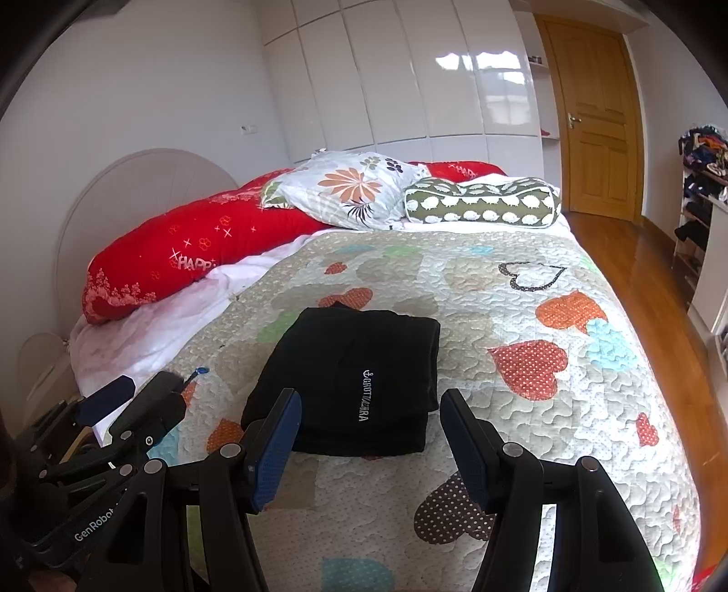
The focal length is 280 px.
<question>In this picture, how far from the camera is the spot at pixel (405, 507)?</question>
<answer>Approx. 0.194 m</answer>
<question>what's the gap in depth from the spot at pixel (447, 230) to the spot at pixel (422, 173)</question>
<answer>Approx. 0.239 m</answer>
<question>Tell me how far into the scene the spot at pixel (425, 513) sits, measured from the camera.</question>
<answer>Approx. 0.185 m</answer>
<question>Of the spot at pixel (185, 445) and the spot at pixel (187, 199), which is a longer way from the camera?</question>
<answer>The spot at pixel (187, 199)</answer>
